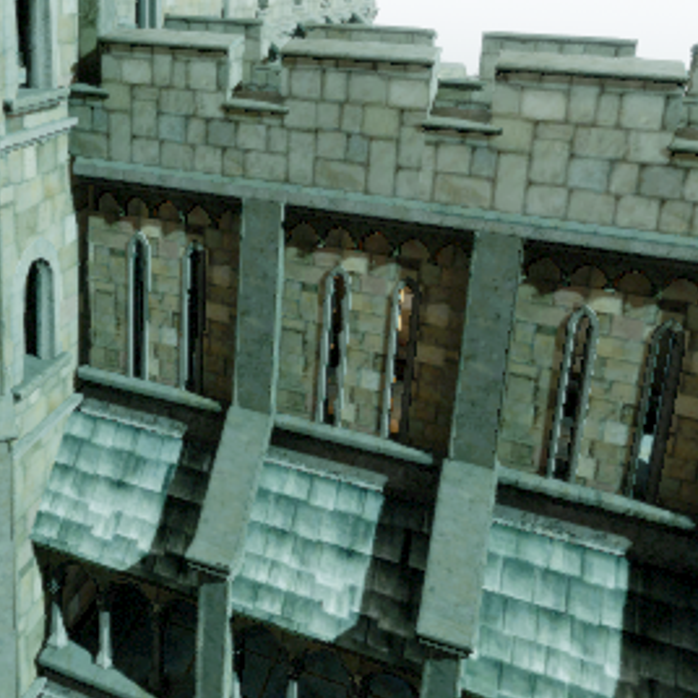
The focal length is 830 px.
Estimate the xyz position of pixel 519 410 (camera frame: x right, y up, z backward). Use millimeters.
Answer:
(2198, -699, -12461)

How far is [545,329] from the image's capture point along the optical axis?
11904 millimetres

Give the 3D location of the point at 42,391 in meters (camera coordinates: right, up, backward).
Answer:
(-4.88, -0.70, -13.06)

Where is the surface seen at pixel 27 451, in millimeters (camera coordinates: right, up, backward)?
(-5059, -1614, -12992)

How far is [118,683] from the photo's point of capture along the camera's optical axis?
14.5 meters

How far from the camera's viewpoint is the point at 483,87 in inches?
544

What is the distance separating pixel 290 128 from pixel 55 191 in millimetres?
3833

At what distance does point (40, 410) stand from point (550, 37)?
394 inches

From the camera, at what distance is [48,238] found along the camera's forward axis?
479 inches

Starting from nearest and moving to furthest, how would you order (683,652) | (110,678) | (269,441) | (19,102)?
(19,102), (683,652), (269,441), (110,678)

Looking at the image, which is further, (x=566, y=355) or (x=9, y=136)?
(x=566, y=355)

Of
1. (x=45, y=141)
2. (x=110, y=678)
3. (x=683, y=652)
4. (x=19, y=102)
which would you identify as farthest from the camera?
(x=110, y=678)

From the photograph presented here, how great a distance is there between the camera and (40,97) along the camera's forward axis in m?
10.7

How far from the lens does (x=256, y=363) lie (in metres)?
12.9

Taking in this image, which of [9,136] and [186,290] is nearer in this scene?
[9,136]

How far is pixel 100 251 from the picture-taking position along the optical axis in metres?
13.0

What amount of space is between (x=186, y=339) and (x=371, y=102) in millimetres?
4850

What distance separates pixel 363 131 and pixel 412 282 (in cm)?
223

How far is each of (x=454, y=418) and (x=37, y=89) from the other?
24.7ft

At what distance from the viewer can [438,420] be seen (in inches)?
504

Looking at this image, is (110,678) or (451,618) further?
(110,678)

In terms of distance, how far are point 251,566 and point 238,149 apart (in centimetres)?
616

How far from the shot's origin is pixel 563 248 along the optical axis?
11.3 m
